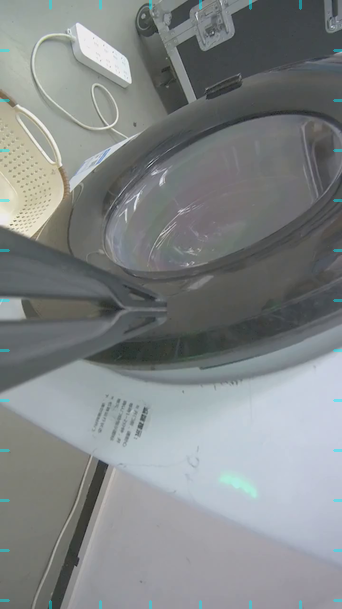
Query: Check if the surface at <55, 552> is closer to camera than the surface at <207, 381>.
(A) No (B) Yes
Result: (A) No
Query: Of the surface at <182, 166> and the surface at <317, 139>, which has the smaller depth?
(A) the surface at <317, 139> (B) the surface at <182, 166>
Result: (A) the surface at <317, 139>
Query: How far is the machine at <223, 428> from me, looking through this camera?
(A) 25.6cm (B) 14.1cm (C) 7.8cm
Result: (B) 14.1cm
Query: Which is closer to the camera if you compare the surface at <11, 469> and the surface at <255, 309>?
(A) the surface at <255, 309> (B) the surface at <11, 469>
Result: (A) the surface at <255, 309>
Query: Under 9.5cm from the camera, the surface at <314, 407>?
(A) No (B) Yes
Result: (A) No
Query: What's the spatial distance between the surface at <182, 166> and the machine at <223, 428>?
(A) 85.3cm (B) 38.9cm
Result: (B) 38.9cm
